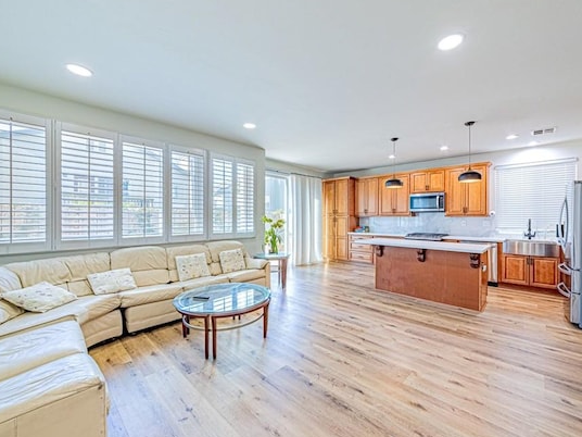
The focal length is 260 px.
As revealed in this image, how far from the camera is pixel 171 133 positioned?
4.14m

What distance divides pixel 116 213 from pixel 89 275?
0.85 metres

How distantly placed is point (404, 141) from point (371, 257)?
3.39m

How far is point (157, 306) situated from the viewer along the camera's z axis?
3.18 m

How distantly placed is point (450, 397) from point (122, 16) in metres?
3.57

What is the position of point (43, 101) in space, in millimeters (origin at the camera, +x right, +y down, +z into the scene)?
(-2786, -1324, 3161)

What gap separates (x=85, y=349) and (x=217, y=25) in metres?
2.52

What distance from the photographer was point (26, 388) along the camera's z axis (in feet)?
4.50

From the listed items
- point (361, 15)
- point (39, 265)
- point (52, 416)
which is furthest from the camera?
point (39, 265)

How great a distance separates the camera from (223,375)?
223 centimetres

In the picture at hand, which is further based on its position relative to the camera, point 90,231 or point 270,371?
point 90,231

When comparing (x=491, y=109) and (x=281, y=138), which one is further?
(x=281, y=138)

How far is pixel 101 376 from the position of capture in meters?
1.45

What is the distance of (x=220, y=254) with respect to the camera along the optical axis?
4312 millimetres

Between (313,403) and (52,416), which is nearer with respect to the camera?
(52,416)

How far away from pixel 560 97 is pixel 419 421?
12.3 feet

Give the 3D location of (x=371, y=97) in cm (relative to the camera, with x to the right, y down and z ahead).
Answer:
(95, -140, 301)

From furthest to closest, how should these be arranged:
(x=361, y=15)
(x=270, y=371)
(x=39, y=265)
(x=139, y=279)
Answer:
(x=139, y=279) → (x=39, y=265) → (x=270, y=371) → (x=361, y=15)

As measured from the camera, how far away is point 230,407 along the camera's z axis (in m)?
1.85

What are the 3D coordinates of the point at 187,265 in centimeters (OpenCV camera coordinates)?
(-148, 69, 387)

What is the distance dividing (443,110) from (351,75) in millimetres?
1596

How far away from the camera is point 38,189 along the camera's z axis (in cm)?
307

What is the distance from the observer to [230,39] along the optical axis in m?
2.08
